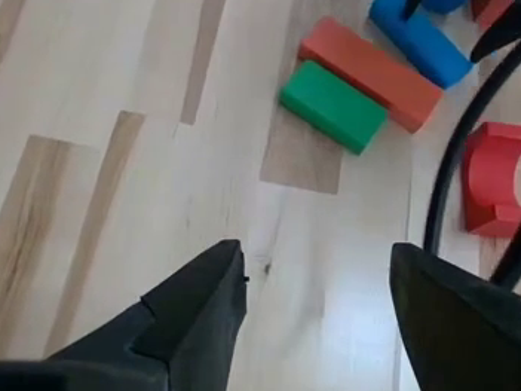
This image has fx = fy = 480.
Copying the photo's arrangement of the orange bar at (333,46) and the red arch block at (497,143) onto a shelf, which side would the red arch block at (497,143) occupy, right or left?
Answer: right
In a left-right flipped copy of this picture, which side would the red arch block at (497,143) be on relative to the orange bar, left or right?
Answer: left
